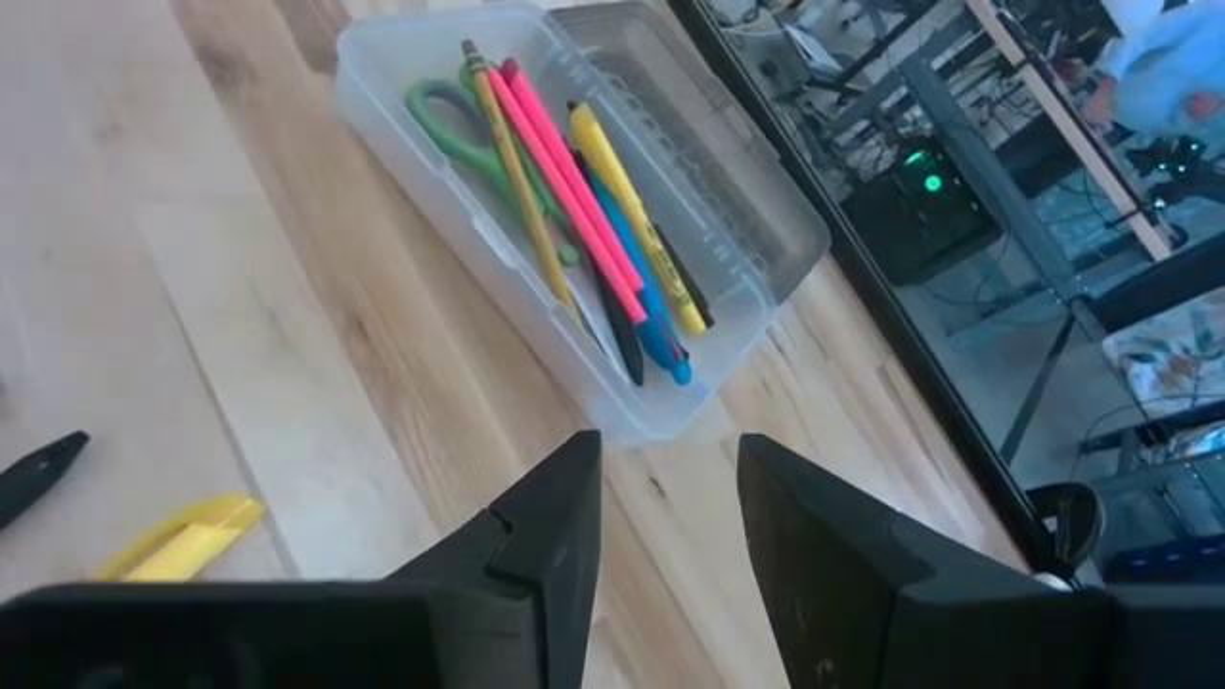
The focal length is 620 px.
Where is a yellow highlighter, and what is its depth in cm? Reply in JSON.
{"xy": [588, 133], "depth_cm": 32.2}
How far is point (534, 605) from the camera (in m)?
0.057
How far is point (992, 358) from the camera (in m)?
3.097
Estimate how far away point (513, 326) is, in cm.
27.6
